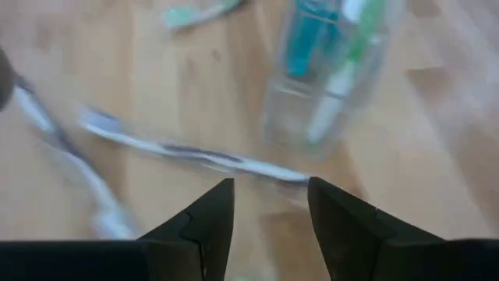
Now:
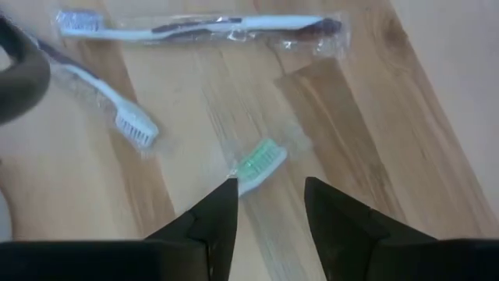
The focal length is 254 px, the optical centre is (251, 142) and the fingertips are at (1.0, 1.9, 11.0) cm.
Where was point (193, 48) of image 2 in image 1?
[192, 171]
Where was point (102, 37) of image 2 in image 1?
[115, 138]
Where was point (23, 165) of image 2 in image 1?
out of view
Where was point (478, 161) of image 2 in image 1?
out of view
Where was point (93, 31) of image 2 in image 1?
[109, 132]
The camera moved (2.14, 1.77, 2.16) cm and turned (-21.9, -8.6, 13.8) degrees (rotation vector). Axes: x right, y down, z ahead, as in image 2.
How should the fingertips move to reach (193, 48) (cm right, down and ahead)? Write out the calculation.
Match in image 1: (192, 171)
Lens distortion: small
With the camera's turn undone = (192, 171) rotated by (21.9, 8.6, -13.8) degrees = (227, 82)
Shift in x = 227 − 193 = 34 px
Pixels from centre = 227 − 251 = -24 px
Depth = (focal length × move right − pixels from centre × move ahead) ÷ shift = (254 × 2.14 − (-24) × 2.16) ÷ 34 = (543.56 − (-51.84)) ÷ 34 = 595.4 ÷ 34 = 17.5 cm
Right of the camera = (x − centre x) × depth ÷ focal length = (193 − 251) × 17.5 ÷ 254 = -4.0 cm
Down from the camera = (y − centre y) × depth ÷ focal length = (48 − 142) × 17.5 ÷ 254 = -6.5 cm
Offset = (right, down, depth) − fingertips = (-4.0, -6.5, 17.5) − (1.0, 1.9, 11.0) = (-5.0, -8.4, 6.5) cm
Between the fingers? no
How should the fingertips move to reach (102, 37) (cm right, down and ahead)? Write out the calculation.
Match in image 1: (115, 138)
Lens distortion: small
With the camera's turn undone = (115, 138) rotated by (21.9, 8.6, -13.8) degrees = (146, 69)
Shift in x = 146 − 102 = 44 px
Pixels from centre = 146 − 251 = -105 px
Depth = (focal length × move right − pixels from centre × move ahead) ÷ shift = (254 × 2.14 − (-105) × 2.16) ÷ 44 = (543.56 − (-226.8)) ÷ 44 = 770.36 ÷ 44 = 17.5 cm
Right of the camera ≈ -10.4 cm
Down from the camera ≈ -7.4 cm
Offset = (right, down, depth) − fingertips = (-10.4, -7.4, 17.5) − (1.0, 1.9, 11.0) = (-11.4, -9.3, 6.5) cm
Between the fingers? no
